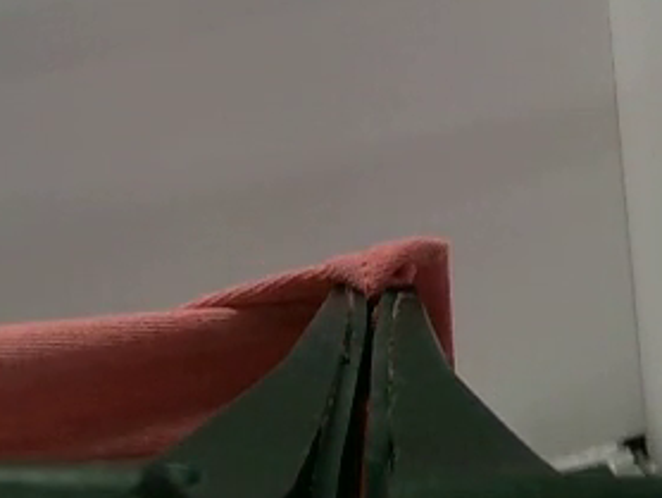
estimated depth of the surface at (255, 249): 0.831 m
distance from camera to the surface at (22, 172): 0.777 m
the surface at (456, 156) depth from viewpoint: 0.806 m
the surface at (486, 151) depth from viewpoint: 0.806 m
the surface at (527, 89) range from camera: 0.782 m
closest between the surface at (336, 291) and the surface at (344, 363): The surface at (344, 363)
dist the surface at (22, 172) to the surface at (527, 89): 0.423 m
